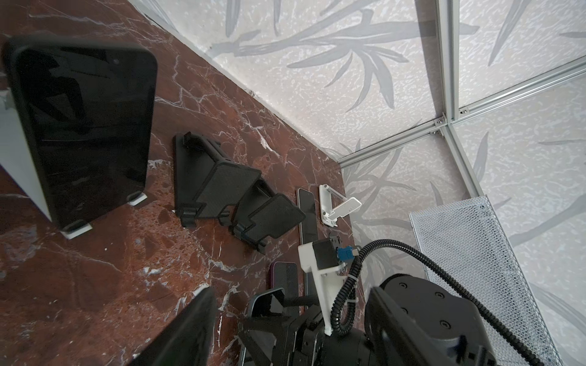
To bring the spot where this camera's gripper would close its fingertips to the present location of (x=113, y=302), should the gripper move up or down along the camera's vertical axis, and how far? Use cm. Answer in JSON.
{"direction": "down", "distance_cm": 5.7}

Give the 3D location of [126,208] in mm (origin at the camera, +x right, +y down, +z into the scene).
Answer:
(-182, 27, 226)

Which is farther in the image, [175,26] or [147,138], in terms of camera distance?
[175,26]

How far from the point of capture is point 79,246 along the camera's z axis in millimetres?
189

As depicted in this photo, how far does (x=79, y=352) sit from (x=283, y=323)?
0.569 feet

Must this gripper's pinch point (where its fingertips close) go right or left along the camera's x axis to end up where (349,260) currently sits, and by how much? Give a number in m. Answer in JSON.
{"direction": "right", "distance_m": 0.068}

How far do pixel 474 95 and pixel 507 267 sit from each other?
44.4cm

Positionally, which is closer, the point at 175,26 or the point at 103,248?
the point at 103,248

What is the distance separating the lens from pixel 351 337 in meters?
0.213

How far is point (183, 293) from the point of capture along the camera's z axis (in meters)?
0.246

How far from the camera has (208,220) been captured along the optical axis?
299mm

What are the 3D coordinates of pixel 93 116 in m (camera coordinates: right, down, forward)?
(-0.129, -0.040, 0.133)

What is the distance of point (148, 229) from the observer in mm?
236

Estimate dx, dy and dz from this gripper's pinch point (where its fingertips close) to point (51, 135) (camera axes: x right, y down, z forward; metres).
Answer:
(-0.141, -0.077, 0.027)

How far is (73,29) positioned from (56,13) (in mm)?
16

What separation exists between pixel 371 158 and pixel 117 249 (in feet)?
2.599

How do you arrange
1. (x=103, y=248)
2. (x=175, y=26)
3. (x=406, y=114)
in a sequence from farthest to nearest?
(x=406, y=114), (x=175, y=26), (x=103, y=248)

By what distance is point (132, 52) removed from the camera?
0.420 ft

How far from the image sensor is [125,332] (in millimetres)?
197

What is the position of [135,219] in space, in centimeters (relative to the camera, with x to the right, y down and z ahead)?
(-17.4, 3.9, 22.9)

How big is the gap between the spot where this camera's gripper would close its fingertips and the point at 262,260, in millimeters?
279

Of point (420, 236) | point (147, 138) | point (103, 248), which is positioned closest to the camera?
point (147, 138)

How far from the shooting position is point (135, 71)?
13.7 centimetres

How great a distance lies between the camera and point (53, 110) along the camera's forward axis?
0.114m

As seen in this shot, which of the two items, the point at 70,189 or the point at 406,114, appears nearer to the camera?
the point at 70,189

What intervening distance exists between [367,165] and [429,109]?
26.5 cm

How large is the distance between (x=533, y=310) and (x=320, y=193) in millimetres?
525
